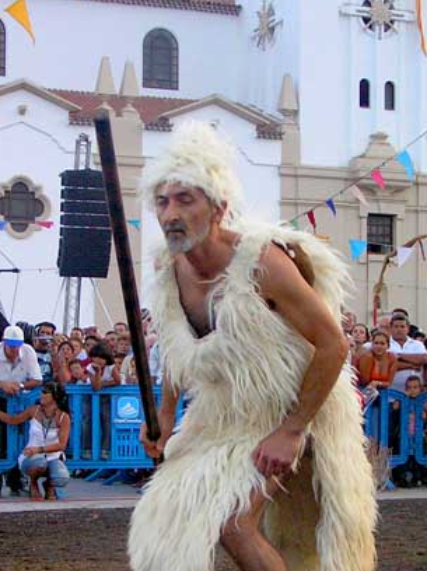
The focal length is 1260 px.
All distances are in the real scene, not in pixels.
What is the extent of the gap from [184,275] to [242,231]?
11.8 inches

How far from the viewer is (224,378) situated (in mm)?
4672

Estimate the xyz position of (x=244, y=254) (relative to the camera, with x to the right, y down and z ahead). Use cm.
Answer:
(11, -12, 464)

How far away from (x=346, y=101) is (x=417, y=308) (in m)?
7.49

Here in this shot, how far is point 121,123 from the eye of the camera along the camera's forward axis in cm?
3999

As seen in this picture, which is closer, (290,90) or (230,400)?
(230,400)

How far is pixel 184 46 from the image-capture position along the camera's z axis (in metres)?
45.9

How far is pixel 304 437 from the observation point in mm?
4641

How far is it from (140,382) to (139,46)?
135 feet

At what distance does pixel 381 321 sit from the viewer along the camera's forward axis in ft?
53.3

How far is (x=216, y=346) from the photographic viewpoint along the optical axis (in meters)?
4.65

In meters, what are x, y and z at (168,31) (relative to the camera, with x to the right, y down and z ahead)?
(-1.61, -9.10, 45.79)

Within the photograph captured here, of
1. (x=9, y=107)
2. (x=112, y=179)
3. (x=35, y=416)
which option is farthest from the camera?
(x=9, y=107)

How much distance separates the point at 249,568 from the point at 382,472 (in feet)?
23.4

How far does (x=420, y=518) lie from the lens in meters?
9.63

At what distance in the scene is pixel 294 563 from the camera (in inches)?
193

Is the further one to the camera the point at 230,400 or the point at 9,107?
the point at 9,107

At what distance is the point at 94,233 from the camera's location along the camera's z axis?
52.9 feet

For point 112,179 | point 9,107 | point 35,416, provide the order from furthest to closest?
point 9,107 → point 35,416 → point 112,179

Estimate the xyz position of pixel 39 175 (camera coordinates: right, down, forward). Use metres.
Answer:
(-5.30, -3.34, 38.56)

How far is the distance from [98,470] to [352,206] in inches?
1197

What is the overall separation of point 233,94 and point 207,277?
139 feet
